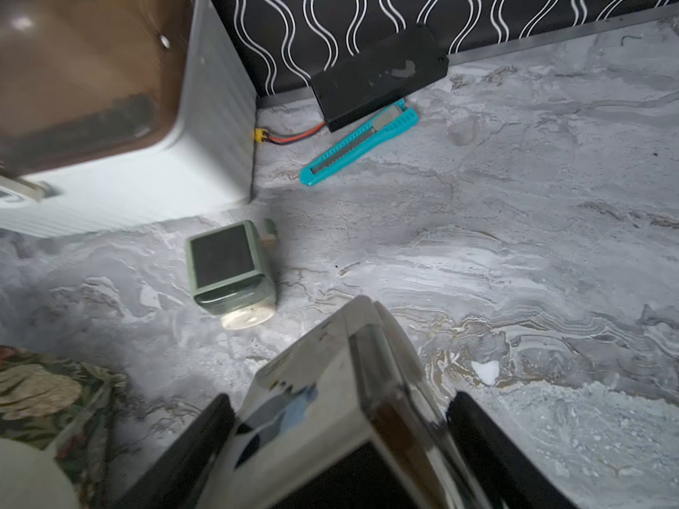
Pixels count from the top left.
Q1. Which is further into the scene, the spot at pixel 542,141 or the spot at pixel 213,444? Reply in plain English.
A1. the spot at pixel 542,141

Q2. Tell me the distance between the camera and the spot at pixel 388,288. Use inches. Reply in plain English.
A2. Maybe 10.9 inches.

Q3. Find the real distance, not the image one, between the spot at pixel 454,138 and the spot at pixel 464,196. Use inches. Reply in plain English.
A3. Around 2.8 inches.

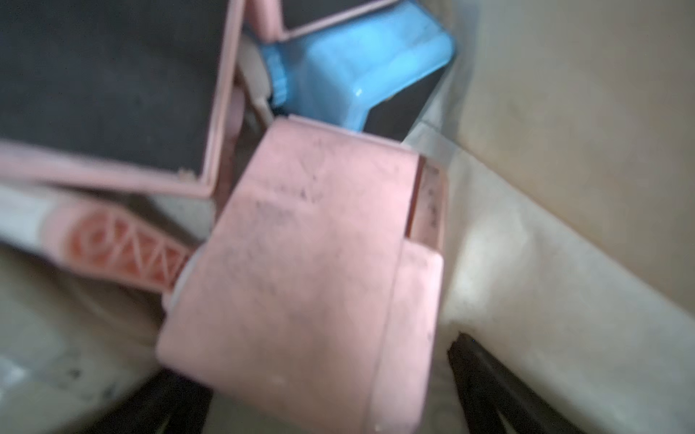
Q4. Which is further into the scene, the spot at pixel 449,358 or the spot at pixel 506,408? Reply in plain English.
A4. the spot at pixel 449,358

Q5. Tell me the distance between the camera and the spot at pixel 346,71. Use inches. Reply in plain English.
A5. Maybe 3.1 inches.

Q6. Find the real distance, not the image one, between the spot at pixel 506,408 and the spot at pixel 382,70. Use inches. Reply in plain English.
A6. Around 4.0 inches.

